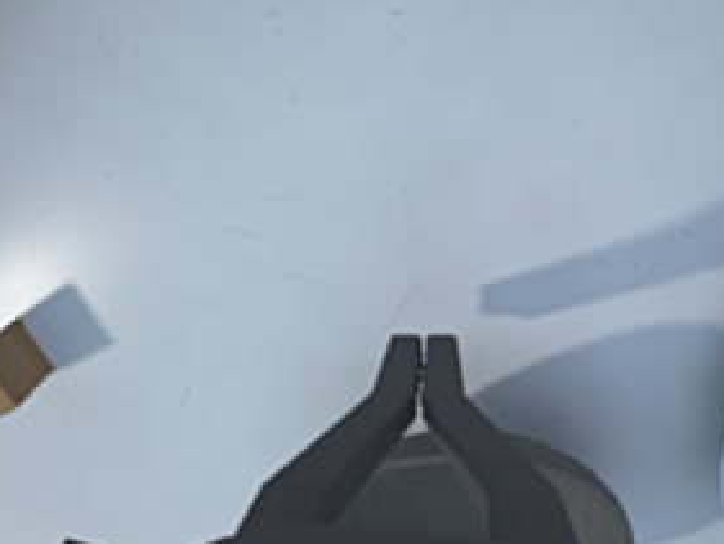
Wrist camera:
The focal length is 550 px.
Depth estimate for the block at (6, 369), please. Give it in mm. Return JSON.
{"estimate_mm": 177}
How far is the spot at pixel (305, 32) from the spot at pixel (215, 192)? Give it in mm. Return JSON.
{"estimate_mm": 49}
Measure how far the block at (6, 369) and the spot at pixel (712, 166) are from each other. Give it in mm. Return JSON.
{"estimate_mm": 237}
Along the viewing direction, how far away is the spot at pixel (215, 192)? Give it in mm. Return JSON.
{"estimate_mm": 144}
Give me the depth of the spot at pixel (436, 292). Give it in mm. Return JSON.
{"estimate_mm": 143}
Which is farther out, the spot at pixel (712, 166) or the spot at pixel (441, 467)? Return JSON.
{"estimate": "spot at pixel (441, 467)"}
